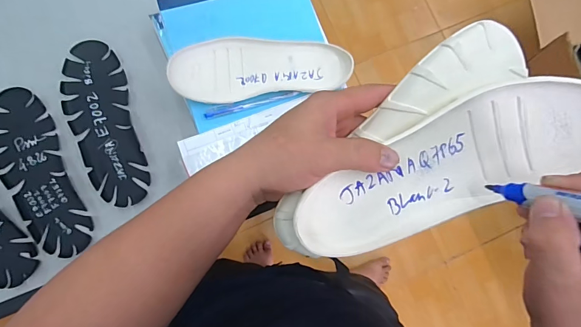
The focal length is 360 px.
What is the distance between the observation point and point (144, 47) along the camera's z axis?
537mm

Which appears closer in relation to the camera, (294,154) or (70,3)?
(294,154)

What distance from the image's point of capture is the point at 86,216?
1.613ft

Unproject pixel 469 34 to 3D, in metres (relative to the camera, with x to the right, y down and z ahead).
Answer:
(0.133, -0.095, 0.272)

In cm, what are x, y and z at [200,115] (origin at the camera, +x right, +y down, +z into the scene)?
(-12.2, -6.5, 48.2)

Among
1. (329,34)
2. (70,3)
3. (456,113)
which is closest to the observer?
(456,113)

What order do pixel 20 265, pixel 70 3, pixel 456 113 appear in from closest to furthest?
pixel 456 113, pixel 20 265, pixel 70 3

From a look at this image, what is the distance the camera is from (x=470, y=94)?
269 millimetres

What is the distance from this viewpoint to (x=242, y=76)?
0.50m

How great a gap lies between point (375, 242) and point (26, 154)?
1.604ft

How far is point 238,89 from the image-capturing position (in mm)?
493

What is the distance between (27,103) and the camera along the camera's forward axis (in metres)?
0.51

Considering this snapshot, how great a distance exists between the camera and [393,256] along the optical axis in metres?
1.30

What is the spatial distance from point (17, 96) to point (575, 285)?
655mm

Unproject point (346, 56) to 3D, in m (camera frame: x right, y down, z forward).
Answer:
(0.077, -0.147, 0.501)

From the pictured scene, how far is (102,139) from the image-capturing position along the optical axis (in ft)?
1.67

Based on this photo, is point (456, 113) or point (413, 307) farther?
point (413, 307)

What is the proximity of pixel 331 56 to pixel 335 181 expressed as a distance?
28.3 centimetres

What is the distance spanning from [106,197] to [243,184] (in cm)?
32.0

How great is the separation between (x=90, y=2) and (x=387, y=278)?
3.645 ft

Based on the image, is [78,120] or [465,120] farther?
[78,120]

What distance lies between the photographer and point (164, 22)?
0.50 metres

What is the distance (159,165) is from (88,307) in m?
0.30
